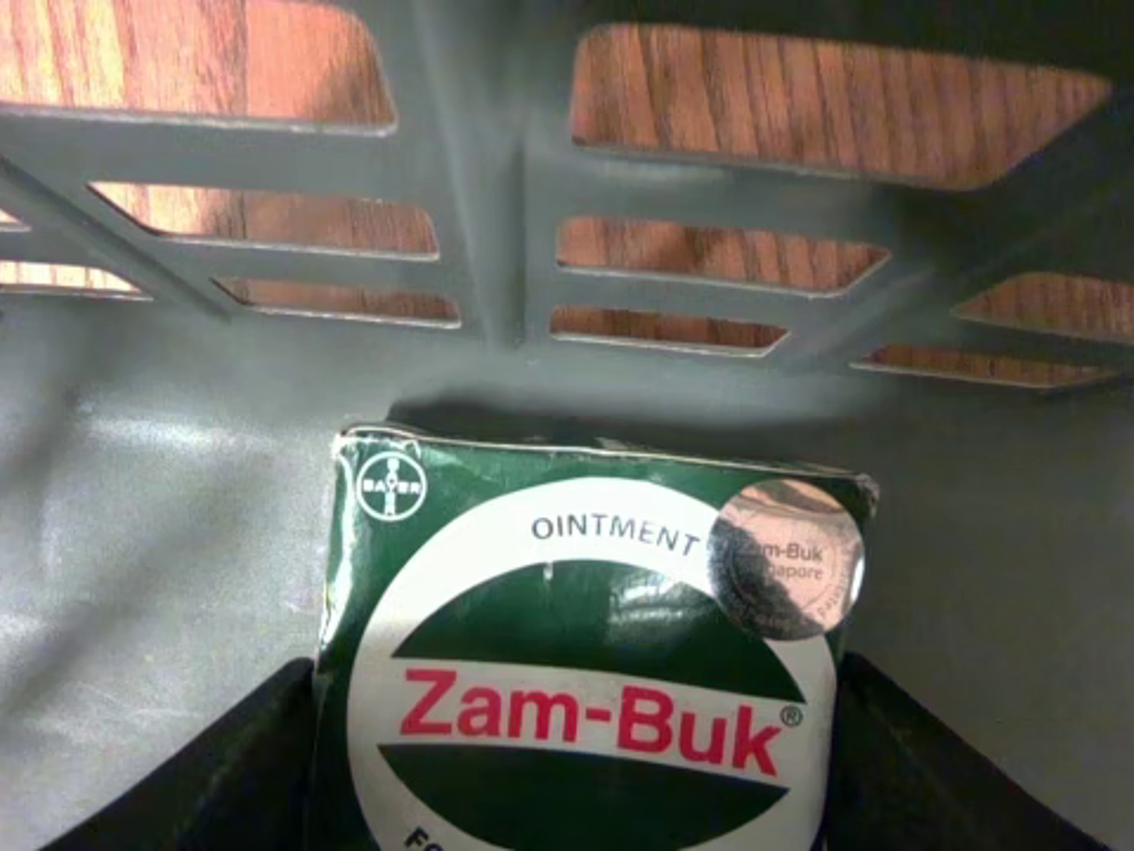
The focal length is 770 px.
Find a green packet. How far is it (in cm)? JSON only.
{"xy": [591, 594], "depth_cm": 8.2}
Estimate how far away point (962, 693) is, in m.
0.11
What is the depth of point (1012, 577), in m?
0.11
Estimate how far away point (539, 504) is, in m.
0.08
